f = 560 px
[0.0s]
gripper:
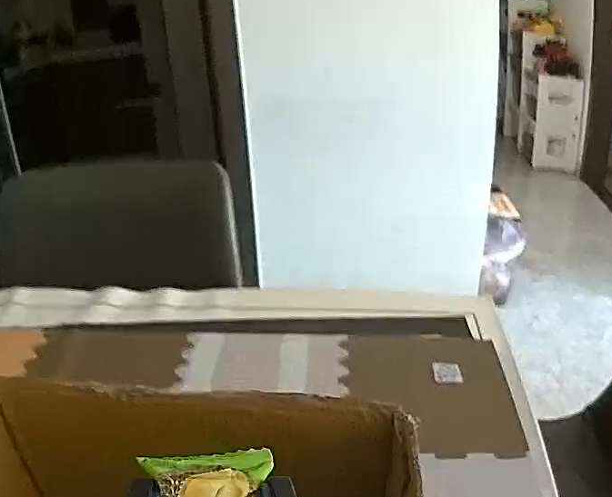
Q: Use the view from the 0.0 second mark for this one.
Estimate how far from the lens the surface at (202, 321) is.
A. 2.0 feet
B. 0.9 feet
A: A
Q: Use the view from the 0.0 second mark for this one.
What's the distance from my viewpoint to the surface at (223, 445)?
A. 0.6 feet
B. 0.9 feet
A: B
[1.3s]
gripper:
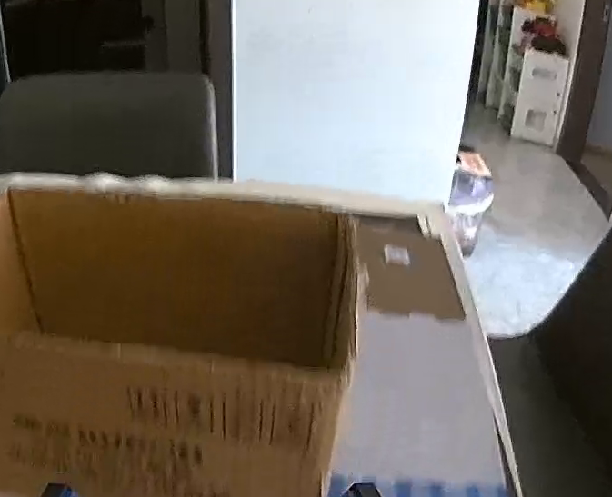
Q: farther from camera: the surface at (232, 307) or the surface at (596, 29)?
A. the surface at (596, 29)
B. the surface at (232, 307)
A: A
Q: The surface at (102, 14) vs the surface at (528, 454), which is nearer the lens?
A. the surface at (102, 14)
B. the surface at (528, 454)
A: B
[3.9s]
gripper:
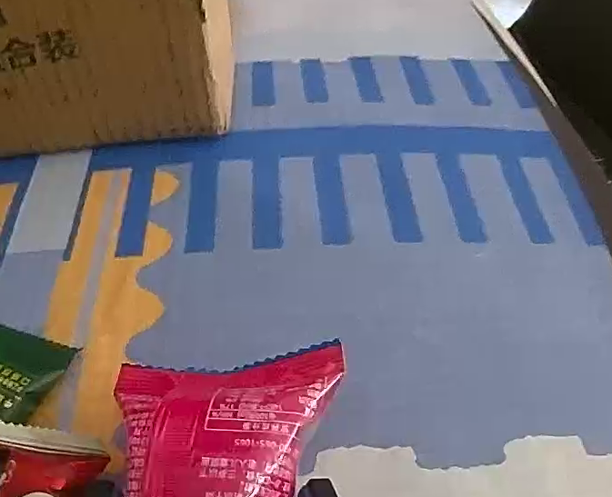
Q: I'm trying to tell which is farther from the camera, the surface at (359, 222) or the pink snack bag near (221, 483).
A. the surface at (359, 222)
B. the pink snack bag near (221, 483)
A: A
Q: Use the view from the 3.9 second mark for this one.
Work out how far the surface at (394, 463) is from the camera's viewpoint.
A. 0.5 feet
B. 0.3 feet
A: A
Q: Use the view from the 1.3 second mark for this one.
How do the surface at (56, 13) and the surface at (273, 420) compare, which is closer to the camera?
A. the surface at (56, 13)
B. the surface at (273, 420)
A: B
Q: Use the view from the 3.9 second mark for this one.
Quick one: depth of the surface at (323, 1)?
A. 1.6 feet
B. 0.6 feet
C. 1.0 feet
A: C
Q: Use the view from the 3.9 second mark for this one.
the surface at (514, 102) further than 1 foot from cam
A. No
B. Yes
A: A
